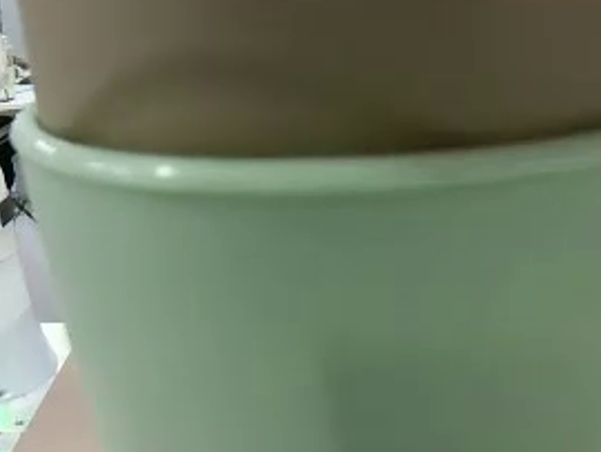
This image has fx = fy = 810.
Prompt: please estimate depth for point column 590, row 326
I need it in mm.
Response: approx. 69 millimetres

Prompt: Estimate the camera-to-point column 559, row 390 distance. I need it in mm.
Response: approx. 71 millimetres

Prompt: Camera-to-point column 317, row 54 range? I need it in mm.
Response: approx. 61 millimetres

